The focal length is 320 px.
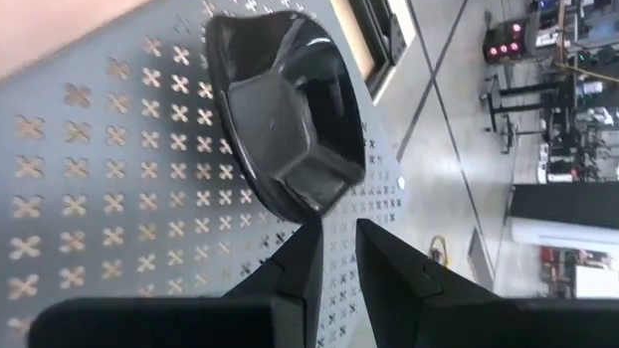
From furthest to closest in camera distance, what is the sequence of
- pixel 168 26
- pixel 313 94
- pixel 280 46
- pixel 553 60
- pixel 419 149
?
pixel 553 60 > pixel 419 149 > pixel 313 94 > pixel 280 46 > pixel 168 26

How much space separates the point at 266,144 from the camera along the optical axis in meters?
0.15

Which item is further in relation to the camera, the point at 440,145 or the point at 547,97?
the point at 547,97

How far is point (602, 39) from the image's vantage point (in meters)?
3.74

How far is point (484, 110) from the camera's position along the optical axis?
4341 mm

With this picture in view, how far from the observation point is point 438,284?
6.3 cm

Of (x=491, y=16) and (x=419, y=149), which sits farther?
(x=491, y=16)

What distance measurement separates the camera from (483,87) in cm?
432.4

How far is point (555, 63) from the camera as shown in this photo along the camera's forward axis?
13.121 ft

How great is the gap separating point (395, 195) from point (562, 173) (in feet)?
19.64

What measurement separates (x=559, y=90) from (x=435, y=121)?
2.27 metres

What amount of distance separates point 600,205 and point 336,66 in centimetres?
593.1

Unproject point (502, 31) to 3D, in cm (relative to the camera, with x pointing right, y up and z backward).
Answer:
(255.1, 189.1, -428.7)

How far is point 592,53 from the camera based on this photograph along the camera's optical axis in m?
3.79

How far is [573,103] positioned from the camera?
4.01 meters

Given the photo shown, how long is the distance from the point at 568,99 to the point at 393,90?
306.0 centimetres

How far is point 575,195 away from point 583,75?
1.83m

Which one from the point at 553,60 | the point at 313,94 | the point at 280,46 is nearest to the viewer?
the point at 280,46

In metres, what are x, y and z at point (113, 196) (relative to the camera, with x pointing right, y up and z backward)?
(-0.066, -0.008, -0.108)

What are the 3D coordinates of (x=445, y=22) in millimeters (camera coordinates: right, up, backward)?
(1350, 1508, -3220)

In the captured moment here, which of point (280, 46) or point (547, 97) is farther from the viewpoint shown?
point (547, 97)

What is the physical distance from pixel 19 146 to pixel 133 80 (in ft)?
0.13

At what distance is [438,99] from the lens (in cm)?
312.2
